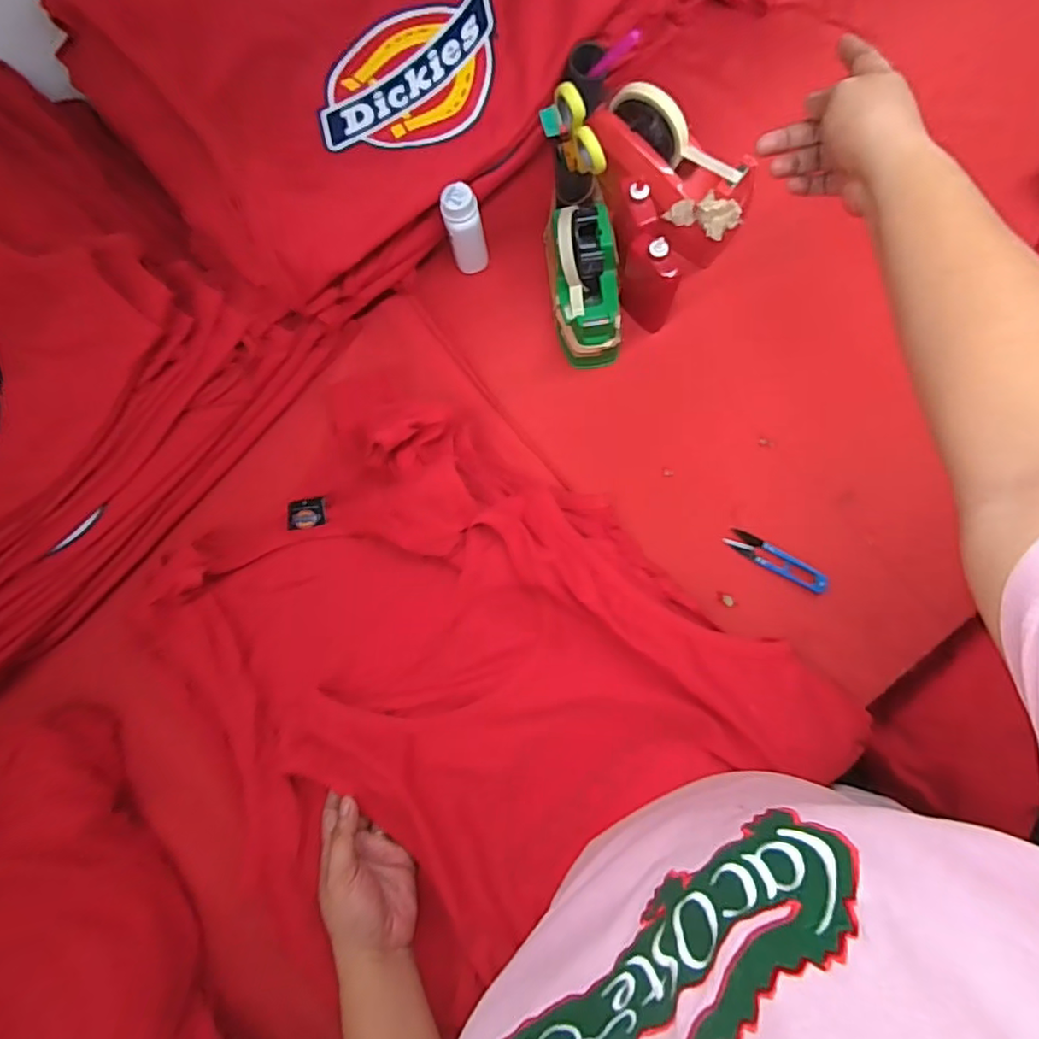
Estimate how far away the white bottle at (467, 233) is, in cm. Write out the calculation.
Edges: (453, 183), (474, 275)
Actual size ≈ 10.2 cm
Apparent size = sqrt((474 - 453)^2 + (275 - 183)^2) = 94 px
Focal length ≈ 590 px
Distance = focal length * actual size / apparent size = 590 * 10.2 / 94 = 64.0 cm
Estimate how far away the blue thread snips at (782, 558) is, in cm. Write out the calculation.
Edges: (729, 535), (827, 589)
Actual size ≈ 11.3 cm
Apparent size = sqrt((827 - 729)^2 + (589 - 535)^2) = 112 px
Distance = focal length * actual size / apparent size = 590 * 11.3 / 112 = 59.5 cm
